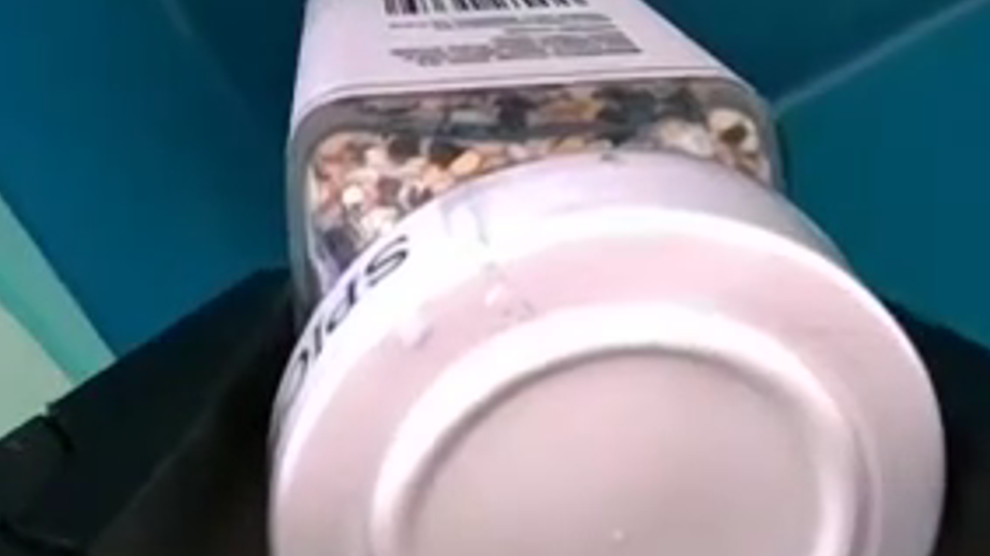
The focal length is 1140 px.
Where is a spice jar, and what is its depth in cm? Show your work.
Pixel: (519, 232)
Edges: (295, 344), (914, 344)
Span in the image = 914 - 295 = 619 px
Actual span ≈ 3.9 cm
Depth = focal length · actual span / span in the image = 1140 · 3.9 / 619 = 7.2 cm
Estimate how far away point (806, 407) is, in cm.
6.8
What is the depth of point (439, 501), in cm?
6.8
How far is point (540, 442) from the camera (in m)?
0.068
